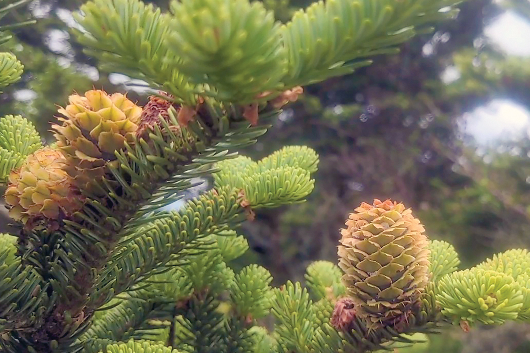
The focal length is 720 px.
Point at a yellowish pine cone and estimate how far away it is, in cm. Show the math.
Location: (384, 261)
Opposite edges: (380, 201), (388, 325)
Span in the image = √((388 − 380)² + (325 − 201)²) = 124 px
True span ≈ 5.3 cm
Depth = focal length × true span / span in the image = 720 × 5.3 / 124 = 30.8 cm
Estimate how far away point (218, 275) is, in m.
0.371
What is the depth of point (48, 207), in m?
0.273
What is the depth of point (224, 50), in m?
0.197
